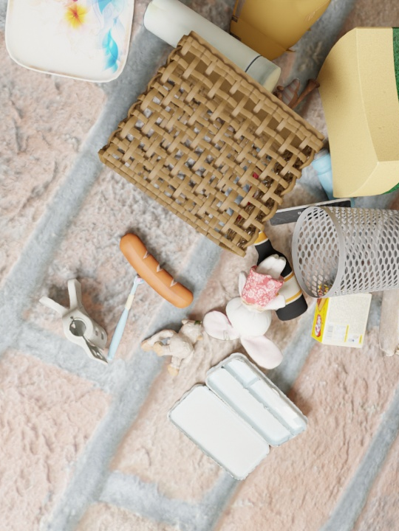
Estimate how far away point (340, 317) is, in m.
1.228
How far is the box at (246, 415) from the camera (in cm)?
124.2
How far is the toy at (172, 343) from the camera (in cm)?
118.1
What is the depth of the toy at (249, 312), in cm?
116.5
